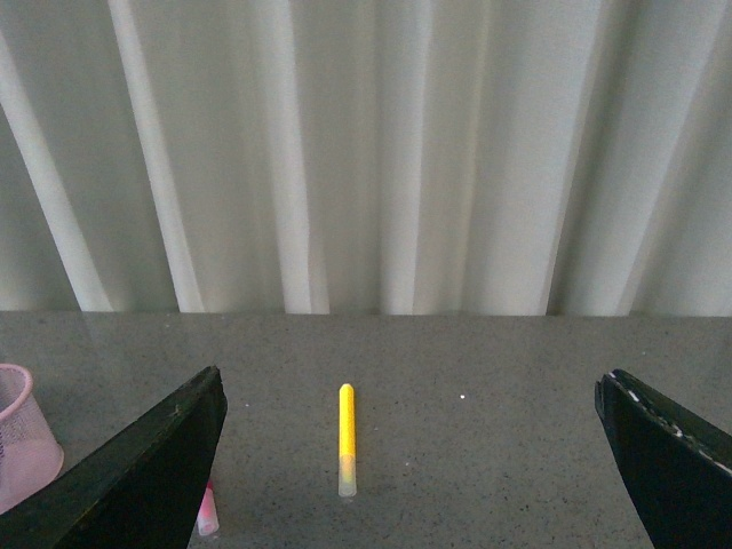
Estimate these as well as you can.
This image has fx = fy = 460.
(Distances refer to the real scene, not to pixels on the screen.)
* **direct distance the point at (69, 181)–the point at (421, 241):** 0.453 m.
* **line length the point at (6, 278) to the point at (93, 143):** 0.269 m.
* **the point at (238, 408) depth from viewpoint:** 0.495 m.
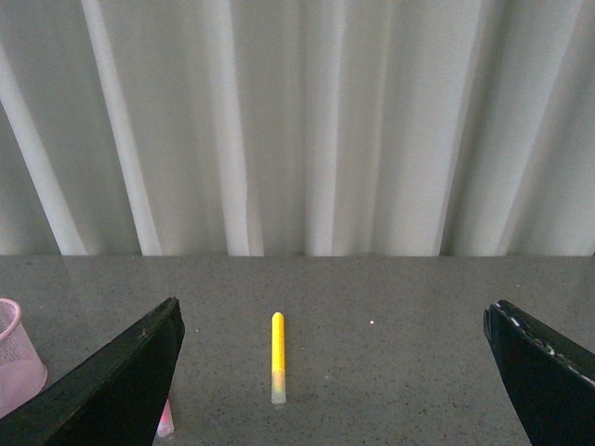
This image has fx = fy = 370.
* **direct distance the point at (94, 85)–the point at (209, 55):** 0.200 m.
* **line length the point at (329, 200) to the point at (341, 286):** 0.141 m.
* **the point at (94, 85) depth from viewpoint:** 0.567 m.
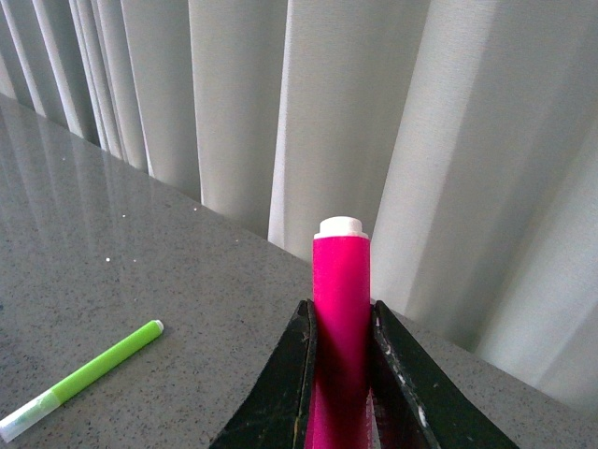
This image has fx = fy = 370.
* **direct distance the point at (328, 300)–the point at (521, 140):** 0.323 m.
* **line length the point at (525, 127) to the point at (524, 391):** 0.246 m.
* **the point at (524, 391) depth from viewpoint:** 0.352 m.
